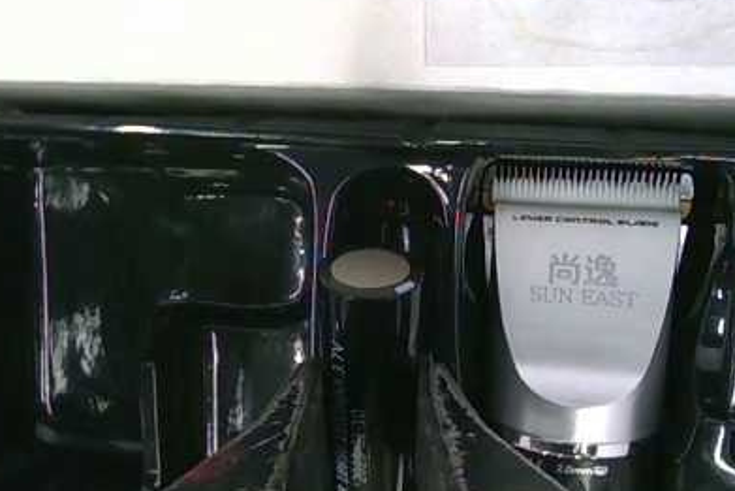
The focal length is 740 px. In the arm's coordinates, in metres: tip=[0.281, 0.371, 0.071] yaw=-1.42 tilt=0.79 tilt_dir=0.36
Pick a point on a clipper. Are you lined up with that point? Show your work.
Clipper: at (589, 234)
Going straight down, the gripper lands at: (376, 379)
Gap right in the picture ≈ 0.042 m
Gap up in the picture ≈ 0.030 m
Picture right, in the arm's axes = (cos(yaw), sin(yaw)) = (cos(-1.42), sin(-1.42)) = (0.150, -0.989)
Picture up, in the arm's axes = (-sin(yaw), cos(yaw)) = (0.989, 0.150)
Move = gap right × picture right + gap up × picture up = 0.042 × (0.150, -0.989) + 0.030 × (0.989, 0.150) = (0.036, -0.037) m
Target = tip + move = (0.281, 0.371) + (0.036, -0.037) = (0.317, 0.334) m
Distance to move = √(0.036² + (-0.037)²) = 0.052 m
Lined up (within 0.02 m)? 0.052 ≥ 0.02, so no
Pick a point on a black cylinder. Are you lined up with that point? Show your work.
Black cylinder: at (371, 283)
Going straight down, the gripper lands at: (376, 379)
Gap right in the picture ≈ 0.002 m
Gap up in the picture ≈ 0.022 m
Picture right, in the arm's axes = (cos(yaw), sin(yaw)) = (cos(-1.42), sin(-1.42)) = (0.150, -0.989)
Picture up, in the arm's axes = (-sin(yaw), cos(yaw)) = (0.989, 0.150)
Move = gap right × picture right + gap up × picture up = 0.002 × (0.150, -0.989) + 0.022 × (0.989, 0.150) = (0.022, 0.001) m
Target = tip + move = (0.281, 0.371) + (0.022, 0.001) = (0.303, 0.372) m
Distance to move = √(0.022² + 0.001²) = 0.022 m
Lined up (within 0.02 m)? 0.022 ≥ 0.02, so no
